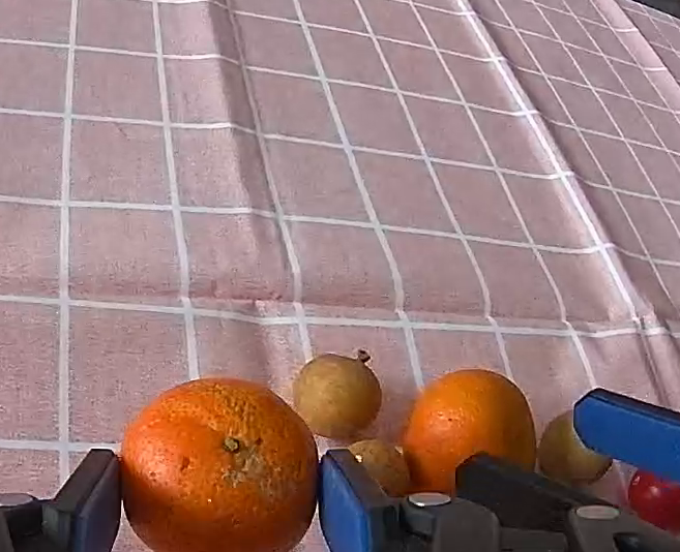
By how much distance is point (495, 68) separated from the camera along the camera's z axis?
16.49 inches

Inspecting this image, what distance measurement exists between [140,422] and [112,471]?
1.4 centimetres

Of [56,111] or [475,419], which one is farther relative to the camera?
[56,111]

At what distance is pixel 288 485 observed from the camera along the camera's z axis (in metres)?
0.140

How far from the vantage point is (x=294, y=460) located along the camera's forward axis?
143mm

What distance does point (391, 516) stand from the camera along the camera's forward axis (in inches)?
4.33

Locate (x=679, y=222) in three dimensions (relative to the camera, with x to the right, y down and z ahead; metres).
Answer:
(0.187, -0.029, 0.394)

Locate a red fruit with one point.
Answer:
(667, 500)

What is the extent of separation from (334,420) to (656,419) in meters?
0.090

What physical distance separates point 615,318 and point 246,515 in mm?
229

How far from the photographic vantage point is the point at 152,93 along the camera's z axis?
11.84 inches

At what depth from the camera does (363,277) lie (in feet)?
0.901

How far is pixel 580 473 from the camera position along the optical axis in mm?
240

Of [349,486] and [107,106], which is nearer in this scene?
[349,486]

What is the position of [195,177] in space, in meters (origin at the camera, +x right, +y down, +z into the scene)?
(-0.052, -0.036, 0.276)

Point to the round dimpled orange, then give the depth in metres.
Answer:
(219, 477), 0.135 metres

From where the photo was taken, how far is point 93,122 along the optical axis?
27.8 cm

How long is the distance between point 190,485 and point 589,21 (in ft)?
1.642

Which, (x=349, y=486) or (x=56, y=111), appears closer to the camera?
(x=349, y=486)
